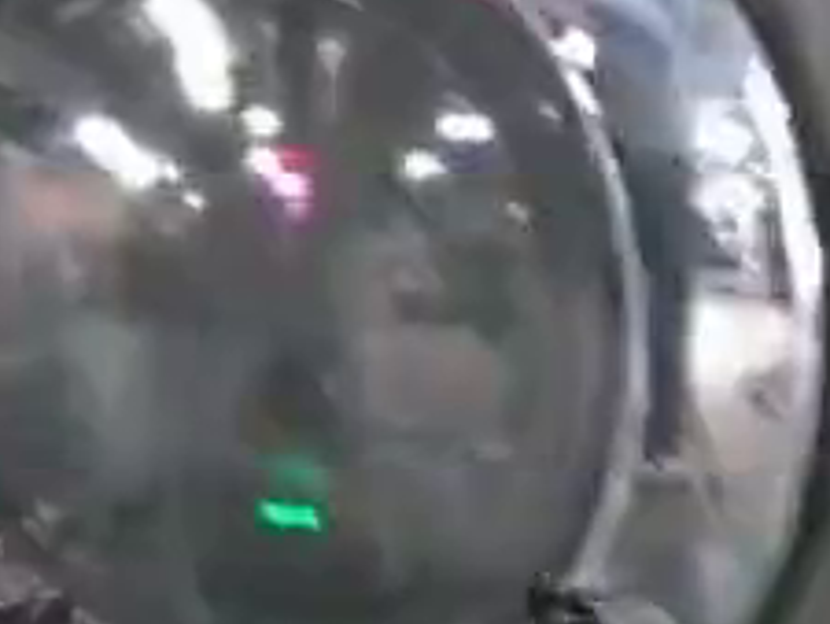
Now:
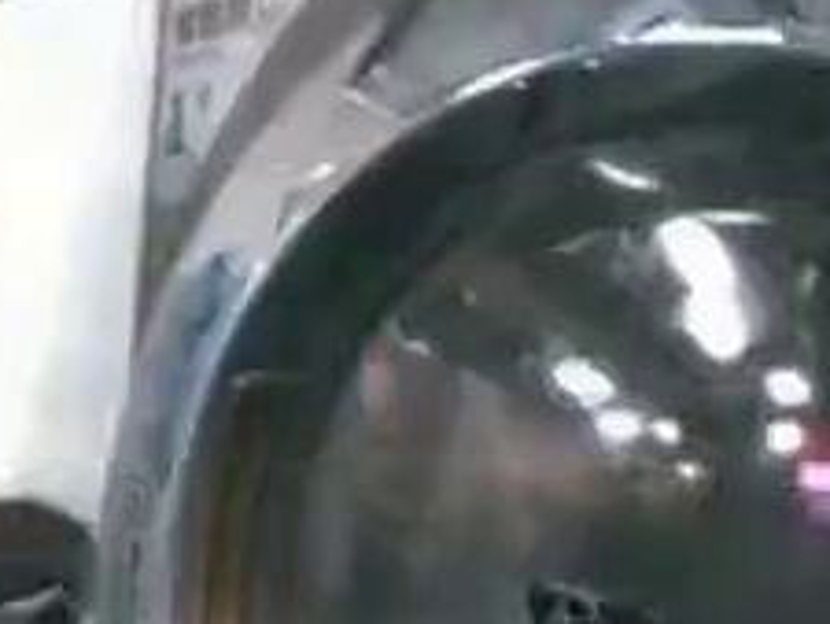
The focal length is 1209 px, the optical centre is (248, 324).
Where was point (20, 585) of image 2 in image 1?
out of view
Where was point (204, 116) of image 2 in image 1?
out of view
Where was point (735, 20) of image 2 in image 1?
out of view
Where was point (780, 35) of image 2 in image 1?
out of view
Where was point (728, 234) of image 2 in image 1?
out of view
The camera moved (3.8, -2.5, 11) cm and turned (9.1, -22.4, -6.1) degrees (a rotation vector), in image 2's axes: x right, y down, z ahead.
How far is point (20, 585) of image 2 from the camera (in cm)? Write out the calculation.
Match in image 1: out of view, so can't triangulate
Estimated depth ≈ 182.8 cm
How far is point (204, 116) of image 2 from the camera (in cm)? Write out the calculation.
Match in image 1: out of view, so can't triangulate
Estimated depth ≈ 60.3 cm
